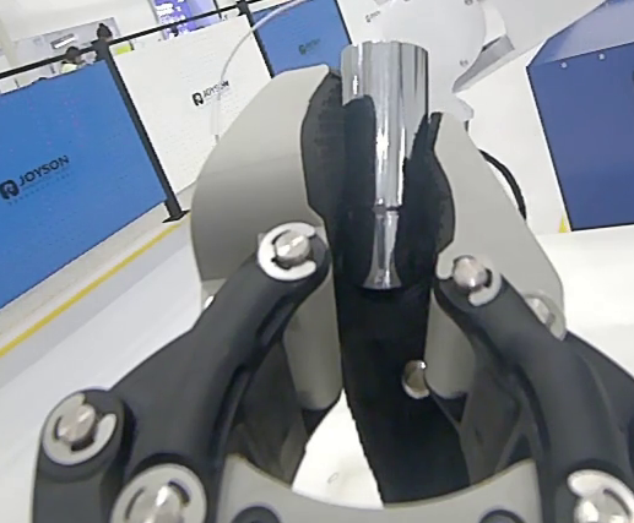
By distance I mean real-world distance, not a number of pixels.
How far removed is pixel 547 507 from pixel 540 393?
14 millimetres

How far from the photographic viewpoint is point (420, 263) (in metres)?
0.113

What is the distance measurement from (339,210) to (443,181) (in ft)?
0.069

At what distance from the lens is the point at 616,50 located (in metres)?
0.677

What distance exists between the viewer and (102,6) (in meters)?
6.162

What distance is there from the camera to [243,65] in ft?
14.512

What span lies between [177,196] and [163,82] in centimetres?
75.2

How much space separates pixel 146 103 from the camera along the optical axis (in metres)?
3.711

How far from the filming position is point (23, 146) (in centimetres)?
308.6

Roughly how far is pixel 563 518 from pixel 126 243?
12.667 ft

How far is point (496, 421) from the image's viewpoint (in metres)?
0.087

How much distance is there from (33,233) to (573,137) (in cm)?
299.6

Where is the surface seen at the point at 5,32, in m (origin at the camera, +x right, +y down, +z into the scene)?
(-3.100, -2.230, 5.719)

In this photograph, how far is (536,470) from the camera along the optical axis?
0.235 feet

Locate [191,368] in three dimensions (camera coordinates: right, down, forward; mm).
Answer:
(-15, 13, 80)

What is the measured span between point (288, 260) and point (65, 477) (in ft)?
0.121

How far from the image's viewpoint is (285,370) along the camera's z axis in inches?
3.49

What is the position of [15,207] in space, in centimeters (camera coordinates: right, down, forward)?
(-149.9, -27.2, 307.0)
